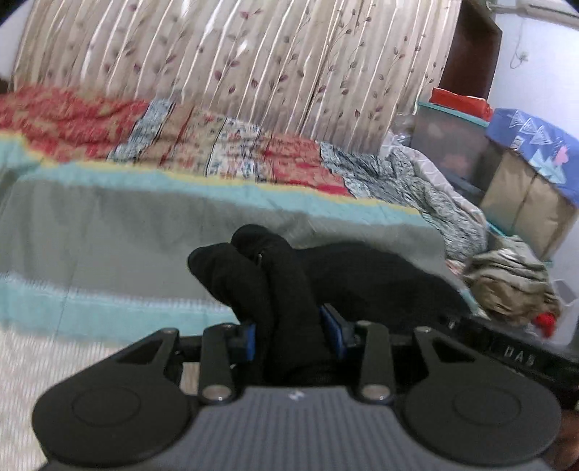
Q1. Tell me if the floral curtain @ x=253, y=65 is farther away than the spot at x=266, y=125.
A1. no

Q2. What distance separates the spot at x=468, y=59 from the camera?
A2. The camera is 113.4 cm from the spot at x=468, y=59.

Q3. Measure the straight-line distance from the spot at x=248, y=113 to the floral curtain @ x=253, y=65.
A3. 23.2 cm

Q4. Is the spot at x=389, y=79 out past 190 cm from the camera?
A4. no

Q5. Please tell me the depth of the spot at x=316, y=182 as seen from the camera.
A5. Maybe 76.1 cm.

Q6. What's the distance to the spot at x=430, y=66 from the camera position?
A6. I'd say 110.2 cm.

